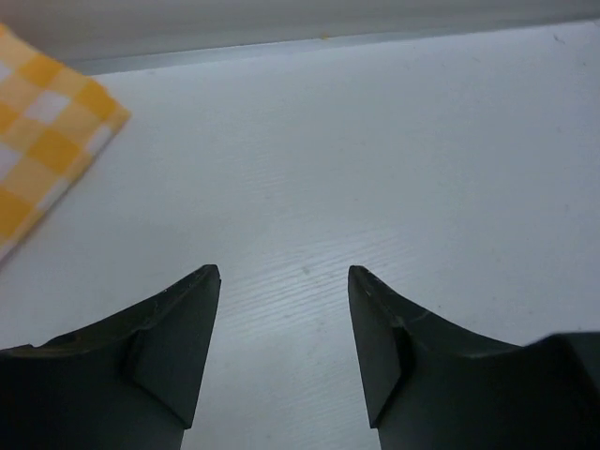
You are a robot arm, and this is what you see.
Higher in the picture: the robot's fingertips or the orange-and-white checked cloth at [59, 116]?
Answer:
The orange-and-white checked cloth at [59, 116] is higher in the picture.
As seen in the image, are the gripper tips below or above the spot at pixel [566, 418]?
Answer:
The gripper tips appear above the spot at pixel [566, 418] in the image.
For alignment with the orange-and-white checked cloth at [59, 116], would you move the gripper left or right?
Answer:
From the hand's current position, the orange-and-white checked cloth is to the left.
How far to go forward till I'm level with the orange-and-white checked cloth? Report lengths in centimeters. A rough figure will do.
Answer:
For the fingertips to be even with the orange-and-white checked cloth, the arm must advance 16cm.
